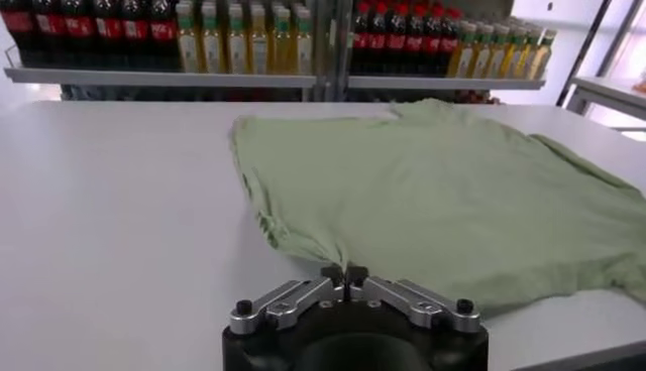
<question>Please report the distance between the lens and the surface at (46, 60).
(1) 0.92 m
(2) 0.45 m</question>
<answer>1</answer>
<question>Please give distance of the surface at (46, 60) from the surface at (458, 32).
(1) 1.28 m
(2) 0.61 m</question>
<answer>1</answer>
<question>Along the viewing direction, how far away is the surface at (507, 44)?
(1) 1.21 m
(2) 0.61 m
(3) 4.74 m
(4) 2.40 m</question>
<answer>1</answer>
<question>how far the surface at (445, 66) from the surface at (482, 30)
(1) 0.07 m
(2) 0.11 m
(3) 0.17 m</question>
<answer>3</answer>
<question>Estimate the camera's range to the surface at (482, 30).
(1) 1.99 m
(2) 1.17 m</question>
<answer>2</answer>
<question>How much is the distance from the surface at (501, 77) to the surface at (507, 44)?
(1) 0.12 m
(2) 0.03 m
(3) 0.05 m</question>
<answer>1</answer>
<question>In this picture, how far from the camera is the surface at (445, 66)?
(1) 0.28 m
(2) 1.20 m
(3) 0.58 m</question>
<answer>2</answer>
